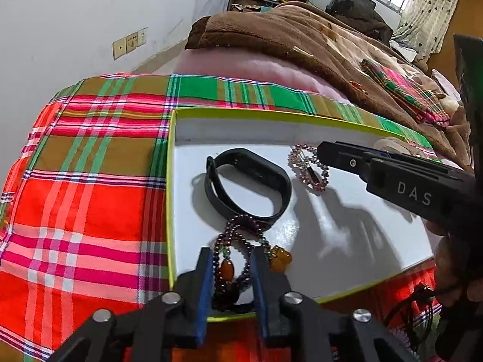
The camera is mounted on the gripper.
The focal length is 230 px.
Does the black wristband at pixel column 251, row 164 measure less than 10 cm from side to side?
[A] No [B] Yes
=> [B]
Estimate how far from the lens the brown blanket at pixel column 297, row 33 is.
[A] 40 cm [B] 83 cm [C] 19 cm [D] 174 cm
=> [A]
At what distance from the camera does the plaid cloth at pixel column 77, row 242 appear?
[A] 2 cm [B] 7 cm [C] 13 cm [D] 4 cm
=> [C]
